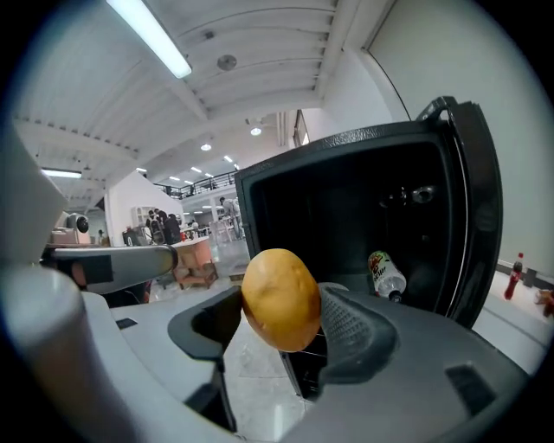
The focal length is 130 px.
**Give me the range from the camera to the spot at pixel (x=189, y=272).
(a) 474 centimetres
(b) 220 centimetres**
b

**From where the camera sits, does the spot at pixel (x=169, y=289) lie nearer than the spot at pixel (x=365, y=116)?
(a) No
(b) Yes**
a

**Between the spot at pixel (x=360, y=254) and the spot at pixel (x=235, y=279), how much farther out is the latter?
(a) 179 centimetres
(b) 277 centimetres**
a

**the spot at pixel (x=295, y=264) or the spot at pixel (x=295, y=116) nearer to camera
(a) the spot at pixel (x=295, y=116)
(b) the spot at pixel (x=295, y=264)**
b

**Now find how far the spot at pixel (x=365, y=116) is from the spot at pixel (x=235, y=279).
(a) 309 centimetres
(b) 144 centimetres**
a

